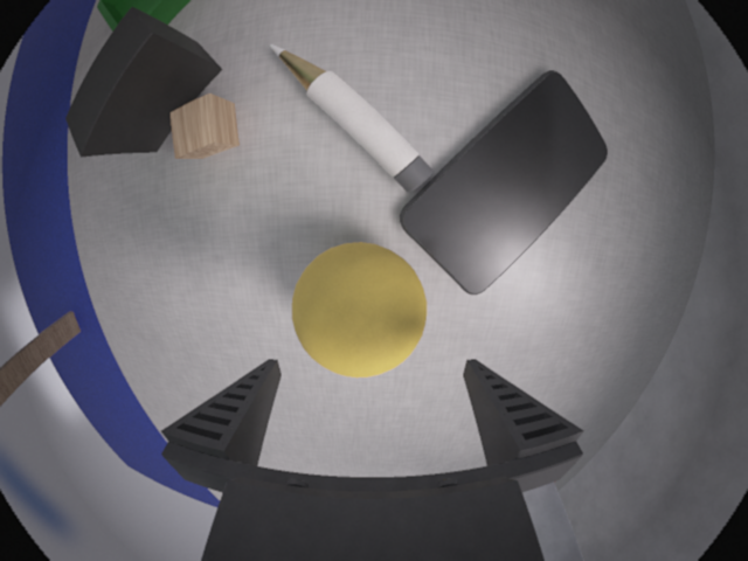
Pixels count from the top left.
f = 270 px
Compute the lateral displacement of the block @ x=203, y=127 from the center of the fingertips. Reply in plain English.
The lateral shift required before the jaws line up with the block @ x=203, y=127 is 85 millimetres left.
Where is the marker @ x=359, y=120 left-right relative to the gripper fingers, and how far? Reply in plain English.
The side-to-side move that centers the gripper on the marker @ x=359, y=120 is 6 millimetres left.
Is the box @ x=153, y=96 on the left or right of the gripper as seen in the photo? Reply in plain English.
From the hand's current position, the box @ x=153, y=96 is to the left.
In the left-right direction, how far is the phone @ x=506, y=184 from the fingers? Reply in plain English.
The left/right displacement of the phone @ x=506, y=184 relative to the tool tip is 75 millimetres right.
